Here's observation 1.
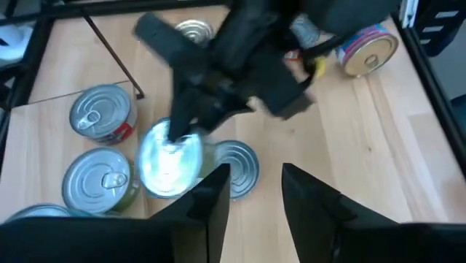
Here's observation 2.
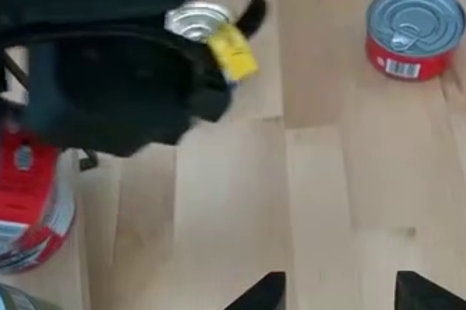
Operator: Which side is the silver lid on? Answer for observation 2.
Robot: right
